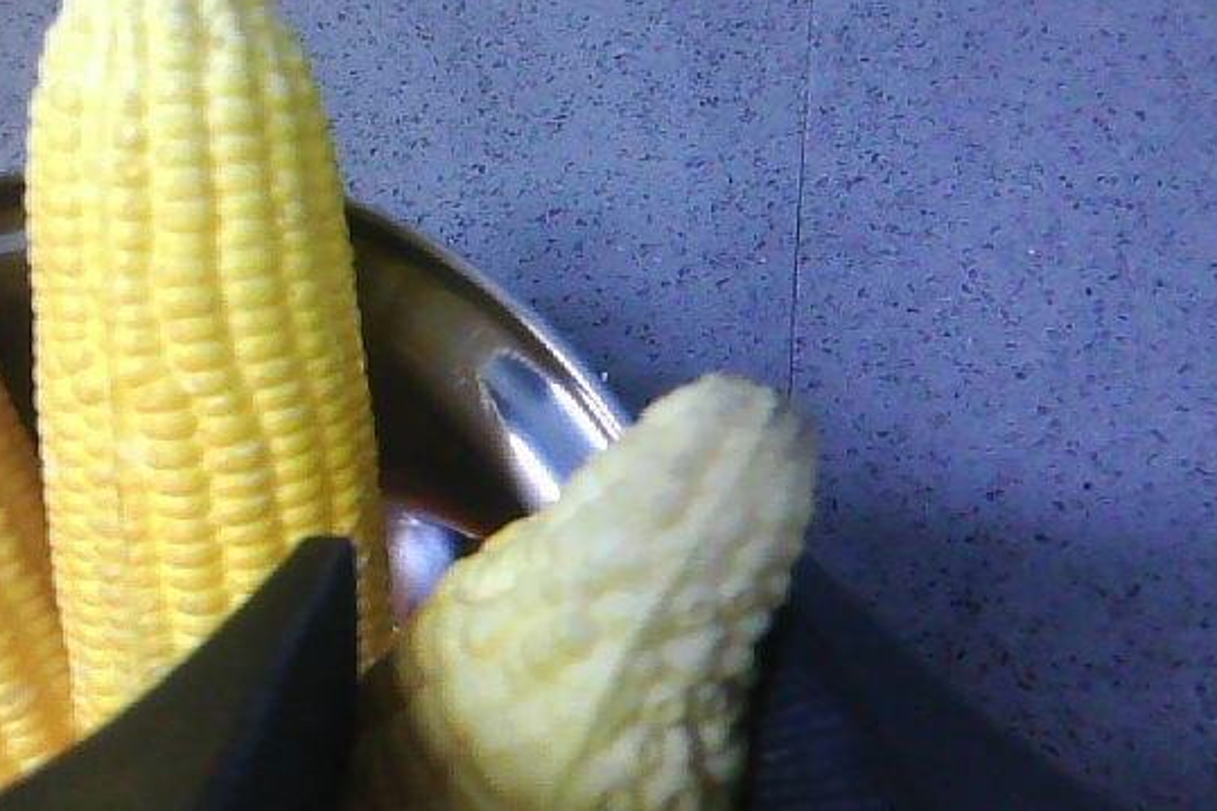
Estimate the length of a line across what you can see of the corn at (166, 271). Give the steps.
Physical size ≈ 4.6 cm
Edge pixels: (32, 287), (351, 251)
Size in pixels = √((351 − 32)² + (287 − 251)²) = 321 px
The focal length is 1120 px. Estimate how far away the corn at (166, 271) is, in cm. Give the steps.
Depth = focal length × physical size / size in pixels = 1120 × 4.6 / 321 = 16.0 cm
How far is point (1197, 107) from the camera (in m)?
0.328
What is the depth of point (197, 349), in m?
0.160
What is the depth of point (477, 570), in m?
0.118
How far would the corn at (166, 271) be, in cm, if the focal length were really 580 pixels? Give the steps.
Depth = focal length × physical size / size in pixels = 580 × 4.6 / 321 = 8.3 cm
